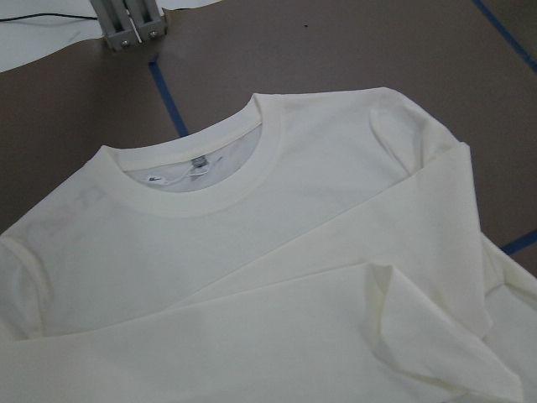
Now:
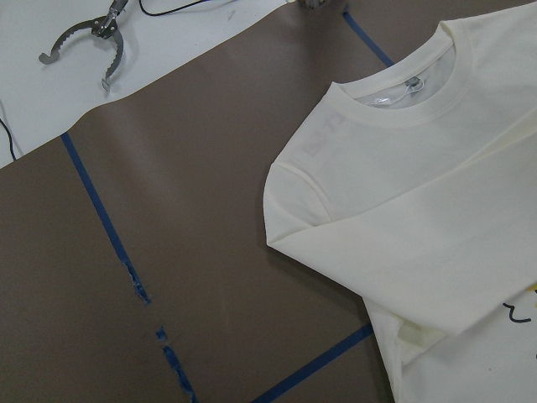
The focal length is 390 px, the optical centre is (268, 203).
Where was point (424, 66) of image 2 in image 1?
[220, 145]
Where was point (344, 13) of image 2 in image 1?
[151, 64]
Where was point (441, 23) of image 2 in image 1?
[254, 95]
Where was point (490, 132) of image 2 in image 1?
[268, 240]
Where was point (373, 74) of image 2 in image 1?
[159, 143]
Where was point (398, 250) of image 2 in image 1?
[107, 382]
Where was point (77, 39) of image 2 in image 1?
out of view
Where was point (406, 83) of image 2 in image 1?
[192, 162]
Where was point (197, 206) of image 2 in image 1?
out of view
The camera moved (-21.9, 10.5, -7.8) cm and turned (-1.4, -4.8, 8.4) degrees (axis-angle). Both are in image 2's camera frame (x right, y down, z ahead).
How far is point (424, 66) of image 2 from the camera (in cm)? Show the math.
Match in image 1: (220, 145)
Lens distortion: small
With the camera's turn undone = (220, 145) rotated by (1.4, 4.8, -8.4) degrees = (244, 141)
Shift in x = 244 - 424 = -180 px
Pixels from centre = 244 - 268 = -24 px
Depth = (focal length * move right - pixels from centre * move ahead) / shift = (390 * (-21.9) - (-24) * (-7.8)) / (-180) = (-8541 - 187.2) / (-180) = -8728.2 / (-180) = 48.5 cm
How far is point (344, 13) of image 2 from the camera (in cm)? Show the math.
Match in image 1: (151, 64)
Lens distortion: small
With the camera's turn undone = (151, 64) rotated by (1.4, 4.8, -8.4) degrees = (166, 73)
Shift in x = 166 - 344 = -178 px
Pixels from centre = 166 - 268 = -102 px
Depth = (focal length * move right - pixels from centre * move ahead) / shift = (390 * (-21.9) - (-102) * (-7.8)) / (-178) = (-8541 - 795.6) / (-178) = -9336.6 / (-178) = 52.5 cm
